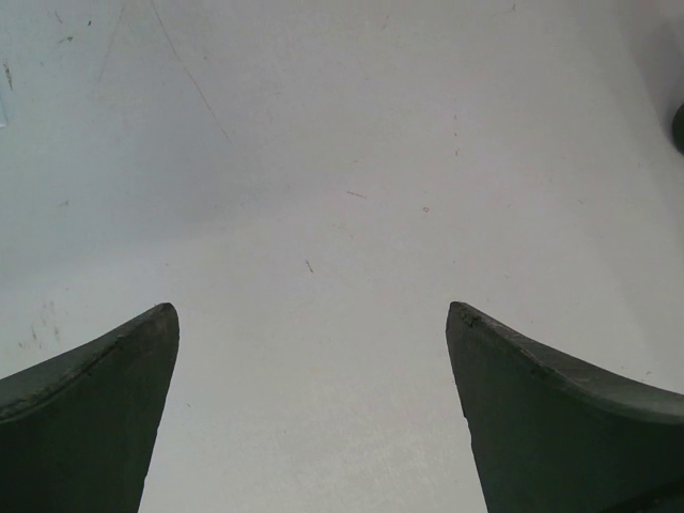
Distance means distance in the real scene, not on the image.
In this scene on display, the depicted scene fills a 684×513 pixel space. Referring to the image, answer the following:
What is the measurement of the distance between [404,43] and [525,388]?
35.9cm

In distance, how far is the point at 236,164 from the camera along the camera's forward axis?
0.339 m

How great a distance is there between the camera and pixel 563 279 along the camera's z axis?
0.391 meters

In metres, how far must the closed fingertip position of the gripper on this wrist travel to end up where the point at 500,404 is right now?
0.064

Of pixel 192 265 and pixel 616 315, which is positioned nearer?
pixel 192 265

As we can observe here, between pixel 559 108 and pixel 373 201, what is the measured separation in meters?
0.198

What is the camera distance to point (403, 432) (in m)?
0.340

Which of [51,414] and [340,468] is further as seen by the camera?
[340,468]

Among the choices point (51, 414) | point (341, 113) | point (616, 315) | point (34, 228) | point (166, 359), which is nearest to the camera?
point (51, 414)

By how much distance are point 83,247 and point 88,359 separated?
0.809 feet

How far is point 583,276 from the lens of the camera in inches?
15.60

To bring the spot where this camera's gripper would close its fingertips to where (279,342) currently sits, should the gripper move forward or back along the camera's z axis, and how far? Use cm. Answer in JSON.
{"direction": "forward", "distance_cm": 17.8}

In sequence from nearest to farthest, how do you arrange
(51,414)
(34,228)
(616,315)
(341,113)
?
(51,414) → (34,228) → (341,113) → (616,315)

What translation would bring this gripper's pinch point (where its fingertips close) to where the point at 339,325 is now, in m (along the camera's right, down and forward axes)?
(0.008, 0.033, 0.191)

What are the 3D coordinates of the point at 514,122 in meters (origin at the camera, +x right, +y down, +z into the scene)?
(0.148, -0.115, 0.403)

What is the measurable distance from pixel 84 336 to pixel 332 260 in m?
0.179

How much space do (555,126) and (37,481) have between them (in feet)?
1.446

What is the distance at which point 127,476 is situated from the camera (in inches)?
4.16

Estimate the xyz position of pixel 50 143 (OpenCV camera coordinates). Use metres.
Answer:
(-0.204, -0.079, 0.308)

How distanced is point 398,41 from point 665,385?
36.8cm

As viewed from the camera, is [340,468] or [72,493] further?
[340,468]

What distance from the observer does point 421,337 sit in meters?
0.354

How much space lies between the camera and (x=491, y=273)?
37.6 centimetres

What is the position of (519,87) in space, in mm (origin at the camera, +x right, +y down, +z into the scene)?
(155, -148, 410)

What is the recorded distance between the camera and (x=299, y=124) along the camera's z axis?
35.5 centimetres

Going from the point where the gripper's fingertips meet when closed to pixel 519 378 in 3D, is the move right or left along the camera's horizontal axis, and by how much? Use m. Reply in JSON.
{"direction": "right", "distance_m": 0.047}

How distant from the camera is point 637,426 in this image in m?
0.063
